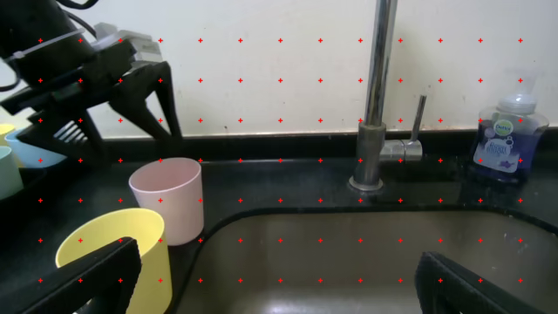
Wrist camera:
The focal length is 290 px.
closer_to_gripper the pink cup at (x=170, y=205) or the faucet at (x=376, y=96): the pink cup
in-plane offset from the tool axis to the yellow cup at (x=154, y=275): left by 4 inches and down by 4 inches
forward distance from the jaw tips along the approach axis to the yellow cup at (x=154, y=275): 3 inches
